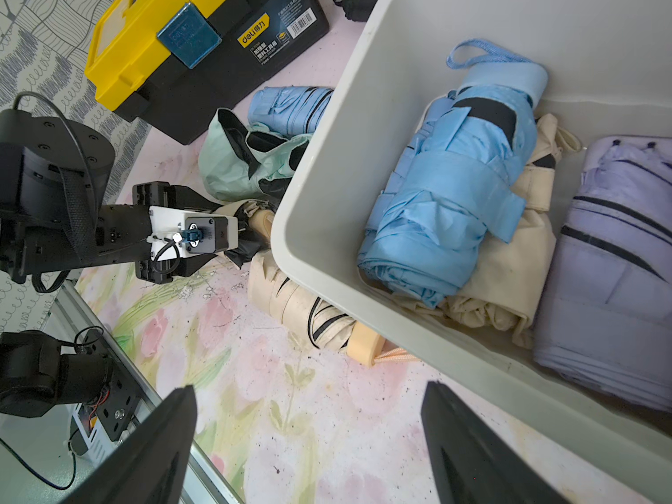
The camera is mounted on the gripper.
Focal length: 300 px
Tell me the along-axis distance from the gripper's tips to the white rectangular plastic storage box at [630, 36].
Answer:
Close to 13.5 centimeters.
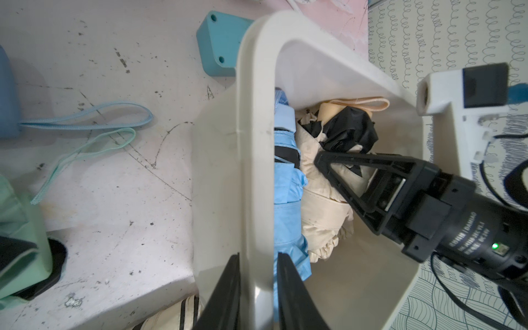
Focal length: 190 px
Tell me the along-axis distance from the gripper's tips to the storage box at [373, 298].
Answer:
Close to 4.9 centimeters.
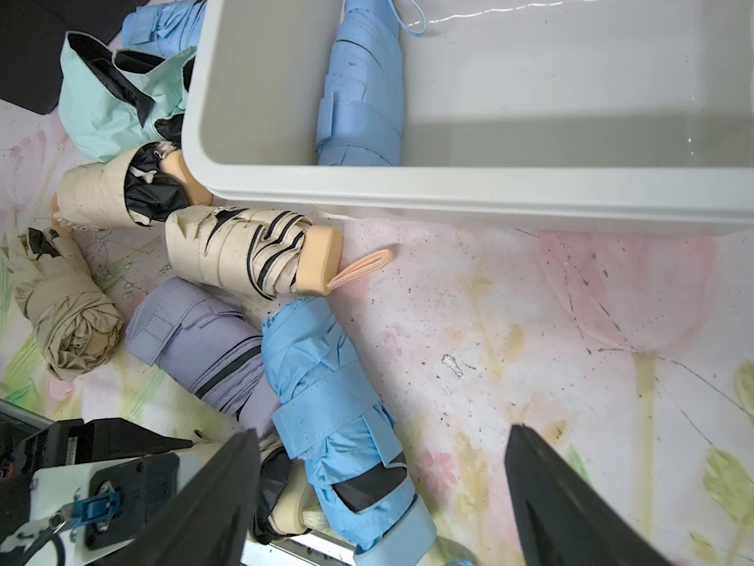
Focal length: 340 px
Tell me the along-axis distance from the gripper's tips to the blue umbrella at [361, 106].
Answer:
Close to 18.9 centimeters.
